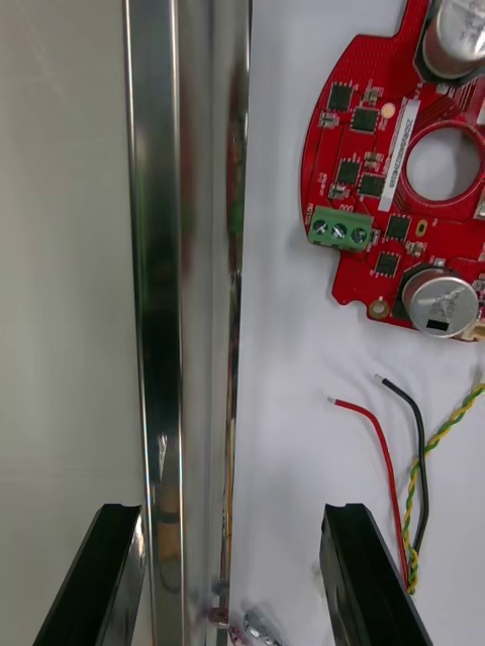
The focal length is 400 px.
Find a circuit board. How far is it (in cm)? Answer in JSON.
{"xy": [354, 185], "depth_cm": 10.9}
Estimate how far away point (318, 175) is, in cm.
11.0
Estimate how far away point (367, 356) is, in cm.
12.9
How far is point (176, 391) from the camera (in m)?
0.102
